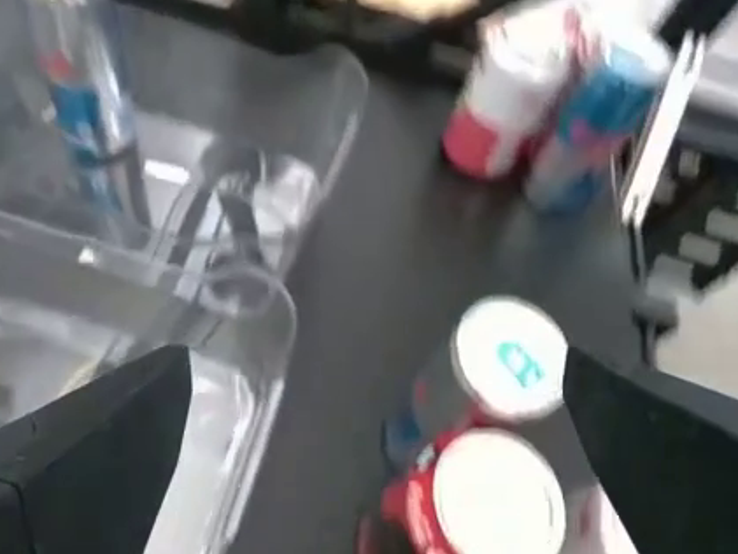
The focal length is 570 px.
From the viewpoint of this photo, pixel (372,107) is 51 centimeters away.
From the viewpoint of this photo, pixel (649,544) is 9 centimeters away.
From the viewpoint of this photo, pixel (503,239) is 46 centimeters away.
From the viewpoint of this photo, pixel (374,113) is 51 centimeters away.
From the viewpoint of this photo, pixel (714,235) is 63 centimeters away.
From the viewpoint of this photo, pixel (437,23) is 54 centimeters away.
